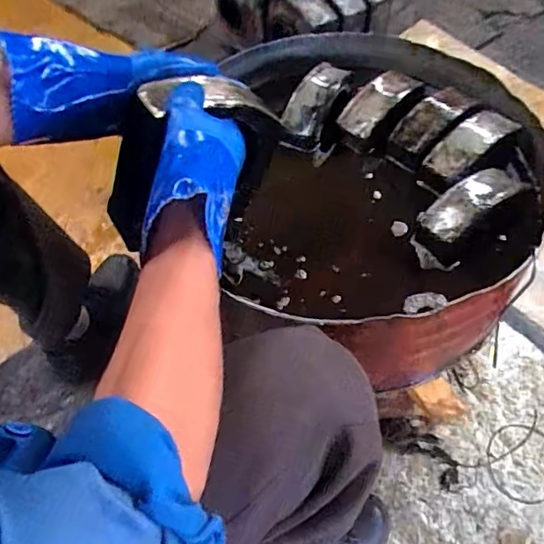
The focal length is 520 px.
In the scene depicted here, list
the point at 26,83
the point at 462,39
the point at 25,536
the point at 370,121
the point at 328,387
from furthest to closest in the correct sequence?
the point at 462,39 → the point at 370,121 → the point at 26,83 → the point at 328,387 → the point at 25,536

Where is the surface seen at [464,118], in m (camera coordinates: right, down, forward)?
(0.271, -0.216, 0.731)

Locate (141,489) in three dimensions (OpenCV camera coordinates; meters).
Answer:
(-0.068, 0.114, 0.270)

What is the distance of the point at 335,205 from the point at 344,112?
139 mm

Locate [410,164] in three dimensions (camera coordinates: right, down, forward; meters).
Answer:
(0.202, -0.156, 0.756)

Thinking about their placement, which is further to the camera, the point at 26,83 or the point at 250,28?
the point at 250,28

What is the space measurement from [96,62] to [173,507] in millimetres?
411

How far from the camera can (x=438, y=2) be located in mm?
1447

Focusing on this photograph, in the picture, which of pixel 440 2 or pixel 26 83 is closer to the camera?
pixel 26 83

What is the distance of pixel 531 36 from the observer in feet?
4.536

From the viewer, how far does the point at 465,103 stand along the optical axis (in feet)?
2.463

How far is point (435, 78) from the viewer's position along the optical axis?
2.625 feet

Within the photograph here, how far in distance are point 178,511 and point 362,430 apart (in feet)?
0.489

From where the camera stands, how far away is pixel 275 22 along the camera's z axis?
3.171 feet

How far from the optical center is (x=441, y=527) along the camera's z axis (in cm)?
78.1

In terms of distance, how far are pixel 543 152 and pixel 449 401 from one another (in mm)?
361

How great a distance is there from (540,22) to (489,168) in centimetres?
95.4

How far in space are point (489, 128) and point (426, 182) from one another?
11.4cm

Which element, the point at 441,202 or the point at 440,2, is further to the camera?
the point at 440,2

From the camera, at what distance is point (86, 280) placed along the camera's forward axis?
933 millimetres

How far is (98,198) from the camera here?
3.996ft

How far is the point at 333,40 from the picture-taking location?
0.847 meters

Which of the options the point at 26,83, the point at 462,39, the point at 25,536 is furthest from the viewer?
the point at 462,39
